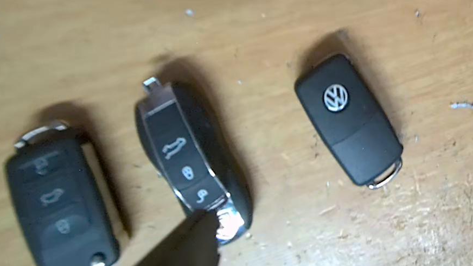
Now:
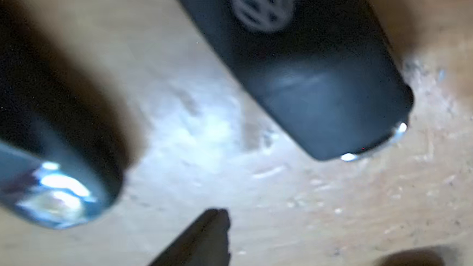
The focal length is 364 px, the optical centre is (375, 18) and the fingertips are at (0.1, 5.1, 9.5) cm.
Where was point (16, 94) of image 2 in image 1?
[221, 155]
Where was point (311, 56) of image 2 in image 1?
[355, 121]
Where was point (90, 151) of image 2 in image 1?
[244, 191]
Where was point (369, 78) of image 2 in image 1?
[380, 132]
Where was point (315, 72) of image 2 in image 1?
[357, 130]
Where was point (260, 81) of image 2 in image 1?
[332, 137]
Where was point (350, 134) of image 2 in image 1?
[374, 166]
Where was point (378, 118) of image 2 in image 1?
[388, 155]
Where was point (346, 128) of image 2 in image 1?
[372, 162]
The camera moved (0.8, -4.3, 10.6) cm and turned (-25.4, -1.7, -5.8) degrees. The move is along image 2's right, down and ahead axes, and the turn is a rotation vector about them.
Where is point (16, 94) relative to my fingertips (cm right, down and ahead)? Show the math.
In image 1: (221, 155)
Lens distortion: small
Without the rotation = (221, 155) rotated by (25.4, 1.7, 5.8) degrees = (237, -27)
Shift in x = 237 − 16 = 221 px
Pixels from centre = 237 − 375 = -138 px
Depth = (focal length × move right − pixels from centre × move ahead) ÷ shift = (364 × 0.8 − (-138) × 10.6) ÷ 221 = (291.2 − (-1462.8)) ÷ 221 = 1754 ÷ 221 = 7.9 cm
Right of the camera ≈ -7.9 cm
Down from the camera ≈ 1.5 cm
From the fingertips = (right, down, depth) − fingertips = (-7.9, 1.5, 7.9) − (0.1, 5.1, 9.5) = (-8.0, -3.6, -1.6) cm
If I closed now, would that point be between the fingertips? no
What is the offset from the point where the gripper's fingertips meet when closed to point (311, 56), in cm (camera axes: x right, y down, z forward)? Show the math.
In image 1: (355, 121)
Lens distortion: small, but non-square pixels can throw off triangulation
Depth ≈ 8.0 cm
Right of the camera = (x − centre x) × depth ÷ focal length = (311 − 375) × 8.0 ÷ 364 = -1.4 cm
Down from the camera = (y − centre y) × depth ÷ focal length = (56 − 18) × 8.0 ÷ 364 = 0.8 cm
From the fingertips = (right, down, depth) − fingertips = (-1.4, 0.8, 8.0) − (0.1, 5.1, 9.5) = (-1.5, -4.3, -1.5) cm
If I closed now, would that point be between the fingertips? no
